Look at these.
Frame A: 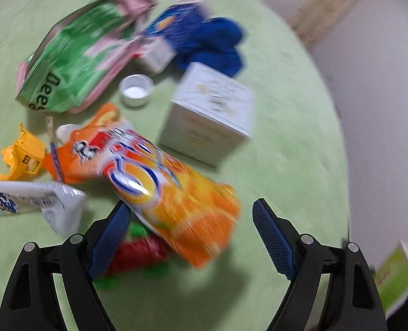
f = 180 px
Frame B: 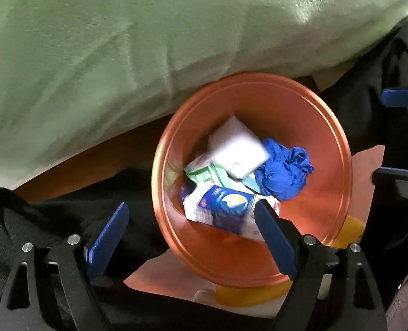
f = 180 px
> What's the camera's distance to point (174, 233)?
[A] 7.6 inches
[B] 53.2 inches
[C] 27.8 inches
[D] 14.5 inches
A
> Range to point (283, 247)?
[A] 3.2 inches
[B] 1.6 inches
A
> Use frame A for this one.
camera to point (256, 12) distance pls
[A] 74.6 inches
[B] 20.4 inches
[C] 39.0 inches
B
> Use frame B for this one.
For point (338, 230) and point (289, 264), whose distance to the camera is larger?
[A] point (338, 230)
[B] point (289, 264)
A
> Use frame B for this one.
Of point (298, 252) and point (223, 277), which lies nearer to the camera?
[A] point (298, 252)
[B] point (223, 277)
A
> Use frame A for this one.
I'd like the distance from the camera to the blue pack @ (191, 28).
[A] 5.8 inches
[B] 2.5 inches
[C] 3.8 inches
A
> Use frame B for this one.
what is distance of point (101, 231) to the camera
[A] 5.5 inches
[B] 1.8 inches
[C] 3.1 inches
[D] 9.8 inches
C
